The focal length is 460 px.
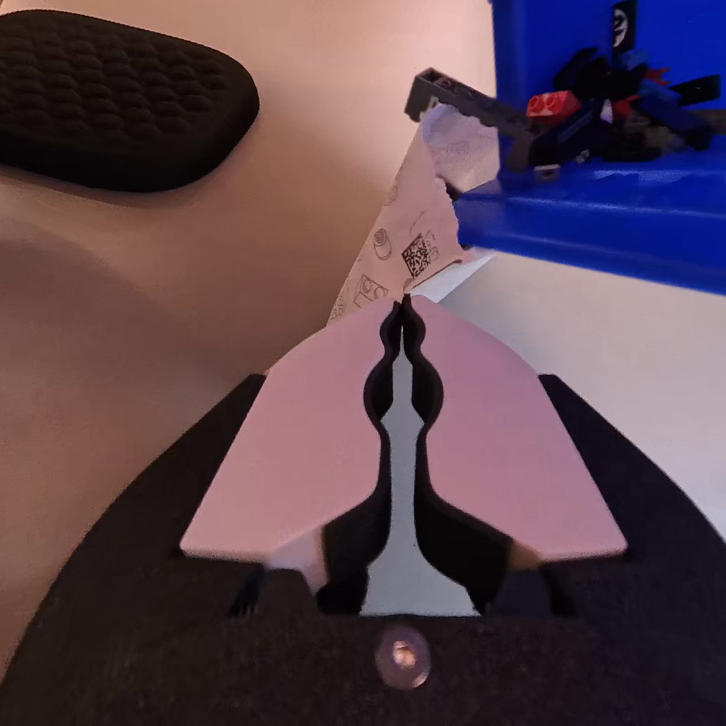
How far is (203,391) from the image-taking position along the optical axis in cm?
20.0

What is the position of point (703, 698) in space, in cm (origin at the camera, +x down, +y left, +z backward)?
(3.4, -3.5, -4.6)

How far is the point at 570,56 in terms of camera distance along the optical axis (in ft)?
0.442

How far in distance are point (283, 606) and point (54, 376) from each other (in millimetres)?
184

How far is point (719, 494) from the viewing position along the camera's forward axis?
18.0 cm

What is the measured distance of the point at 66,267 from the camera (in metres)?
0.229

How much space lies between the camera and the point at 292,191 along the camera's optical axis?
0.848 ft

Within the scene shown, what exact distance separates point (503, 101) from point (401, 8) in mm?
311

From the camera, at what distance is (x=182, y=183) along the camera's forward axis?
256mm

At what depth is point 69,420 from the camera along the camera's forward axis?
19.4cm

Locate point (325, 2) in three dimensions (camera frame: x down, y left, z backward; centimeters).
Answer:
(-29.9, 2.9, -36.7)

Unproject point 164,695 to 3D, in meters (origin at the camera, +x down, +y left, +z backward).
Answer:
(0.033, 0.019, -0.051)

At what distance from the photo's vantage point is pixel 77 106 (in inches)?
10.21

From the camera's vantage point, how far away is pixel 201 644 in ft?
0.180
